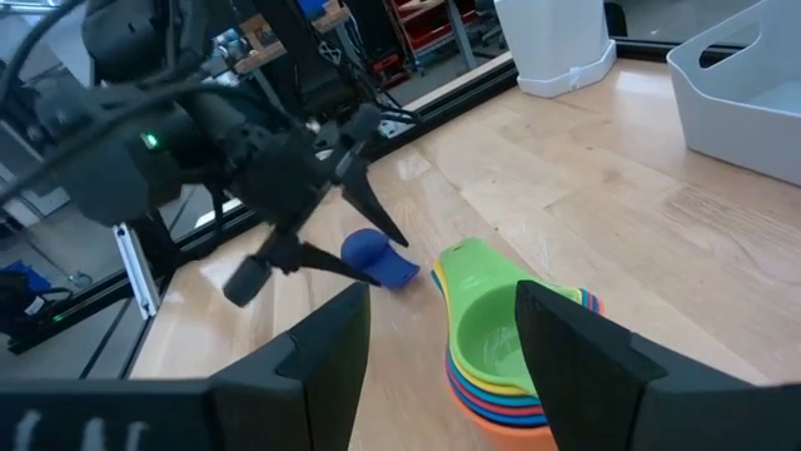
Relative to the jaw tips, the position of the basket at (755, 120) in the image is higher.
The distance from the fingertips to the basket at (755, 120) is 11.4 inches.
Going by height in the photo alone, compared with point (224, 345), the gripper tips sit higher.
